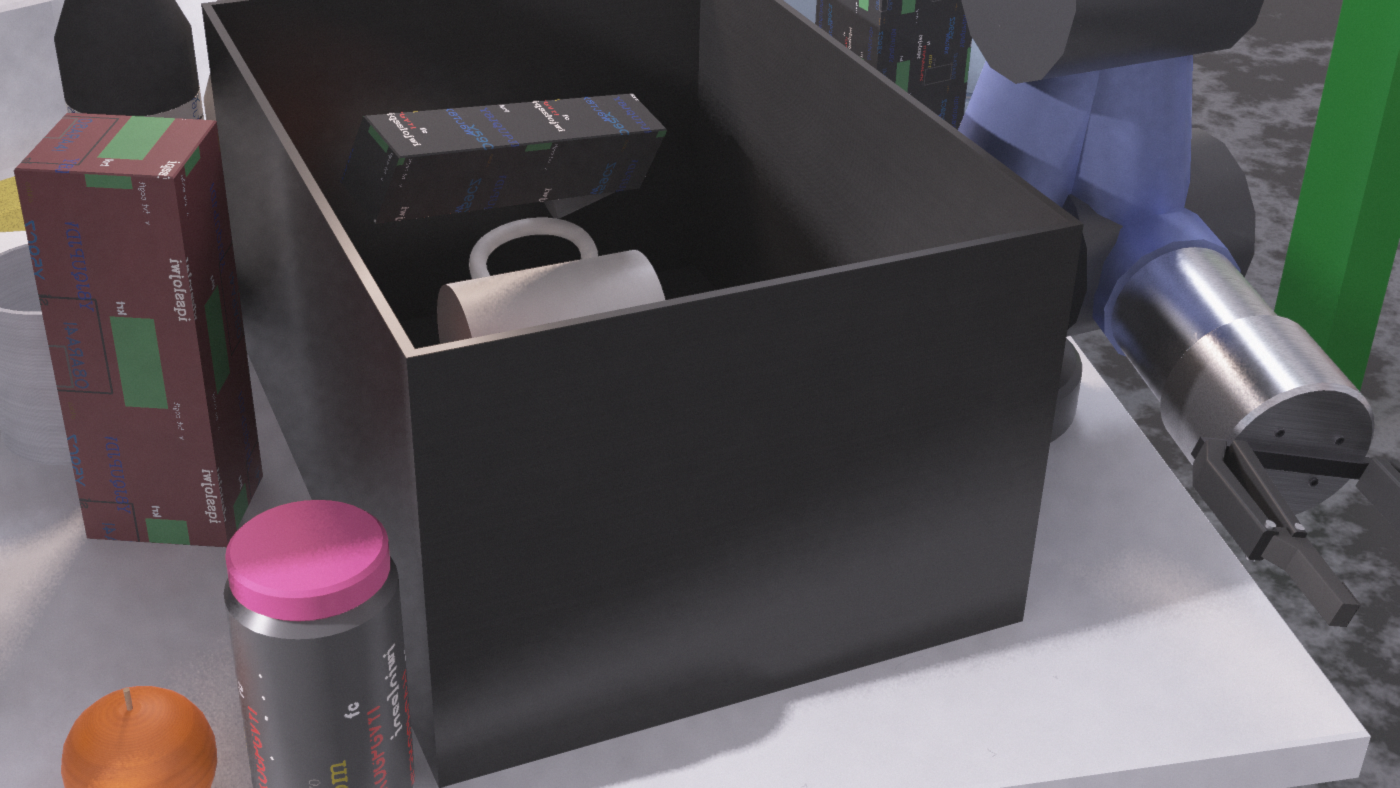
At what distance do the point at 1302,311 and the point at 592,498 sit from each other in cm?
158.8

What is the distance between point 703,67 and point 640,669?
0.450m

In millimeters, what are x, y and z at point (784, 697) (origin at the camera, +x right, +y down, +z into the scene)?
(40, 142, 839)

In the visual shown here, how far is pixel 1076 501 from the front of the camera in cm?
97.7

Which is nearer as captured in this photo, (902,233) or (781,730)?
(781,730)

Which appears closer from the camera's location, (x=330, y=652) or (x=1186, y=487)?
(x=330, y=652)

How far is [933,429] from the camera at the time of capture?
79.8cm

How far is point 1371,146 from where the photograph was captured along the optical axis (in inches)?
76.86

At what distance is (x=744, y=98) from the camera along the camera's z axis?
1.062 metres

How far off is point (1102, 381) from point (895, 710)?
33.2 centimetres

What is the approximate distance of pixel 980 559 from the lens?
854mm

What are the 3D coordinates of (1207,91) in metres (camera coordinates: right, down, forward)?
(0.859, -0.512, 3.037)

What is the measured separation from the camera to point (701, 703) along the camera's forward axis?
82.5 centimetres

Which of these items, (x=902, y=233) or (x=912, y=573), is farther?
(x=902, y=233)

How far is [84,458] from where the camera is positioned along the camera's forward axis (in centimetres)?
90.1

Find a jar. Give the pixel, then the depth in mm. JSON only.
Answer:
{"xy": [319, 649], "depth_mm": 695}

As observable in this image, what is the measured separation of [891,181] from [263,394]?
39.4 centimetres

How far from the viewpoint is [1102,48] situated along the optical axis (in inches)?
32.02
